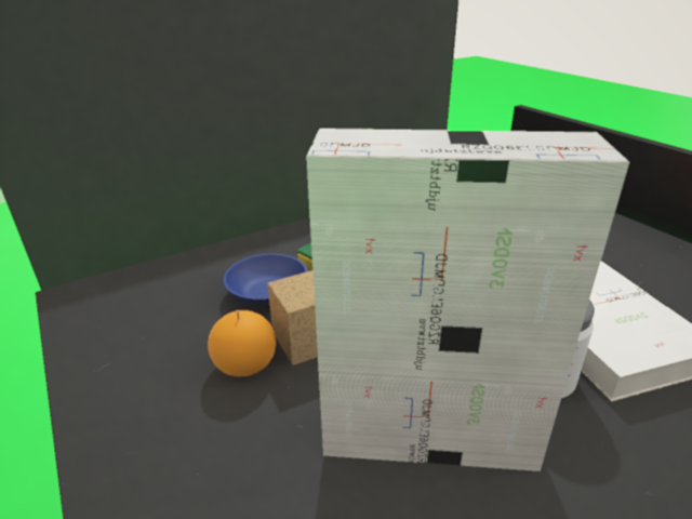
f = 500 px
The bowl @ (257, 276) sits seven hundred millimetres from the camera.
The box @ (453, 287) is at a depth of three hundred forty-eight millimetres.
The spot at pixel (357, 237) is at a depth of three hundred thirty-five millimetres.
